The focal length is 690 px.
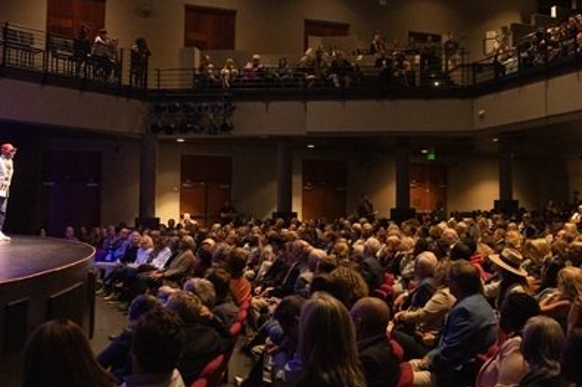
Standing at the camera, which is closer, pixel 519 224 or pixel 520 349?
pixel 520 349

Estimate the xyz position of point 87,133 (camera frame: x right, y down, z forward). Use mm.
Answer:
(-4766, -1436, 16623)

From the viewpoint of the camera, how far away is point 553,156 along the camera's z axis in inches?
851

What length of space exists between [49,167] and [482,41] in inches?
467

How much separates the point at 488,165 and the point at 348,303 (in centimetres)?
1894

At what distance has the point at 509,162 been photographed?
55.6ft

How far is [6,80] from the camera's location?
1388 cm

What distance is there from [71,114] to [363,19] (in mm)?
9267

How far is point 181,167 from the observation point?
63.0 feet

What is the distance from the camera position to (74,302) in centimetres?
549

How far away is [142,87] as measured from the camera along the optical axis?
16.7 metres

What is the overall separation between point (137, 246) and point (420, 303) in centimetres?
731

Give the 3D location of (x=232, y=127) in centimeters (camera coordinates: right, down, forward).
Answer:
(-138, -157, 1639)

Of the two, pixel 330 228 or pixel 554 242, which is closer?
pixel 554 242

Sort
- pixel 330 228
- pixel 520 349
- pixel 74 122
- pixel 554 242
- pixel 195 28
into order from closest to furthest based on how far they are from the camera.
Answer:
pixel 520 349 < pixel 554 242 < pixel 330 228 < pixel 74 122 < pixel 195 28

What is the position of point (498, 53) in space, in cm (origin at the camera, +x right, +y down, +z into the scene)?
(465, -313, 1511)

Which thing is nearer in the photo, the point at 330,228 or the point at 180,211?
the point at 330,228

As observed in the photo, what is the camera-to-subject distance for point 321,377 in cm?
254

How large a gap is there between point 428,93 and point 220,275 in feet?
37.8

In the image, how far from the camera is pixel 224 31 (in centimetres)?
1918

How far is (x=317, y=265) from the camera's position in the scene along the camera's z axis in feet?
19.8

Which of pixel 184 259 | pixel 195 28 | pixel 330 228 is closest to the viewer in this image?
pixel 184 259

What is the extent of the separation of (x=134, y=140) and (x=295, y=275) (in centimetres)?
1214
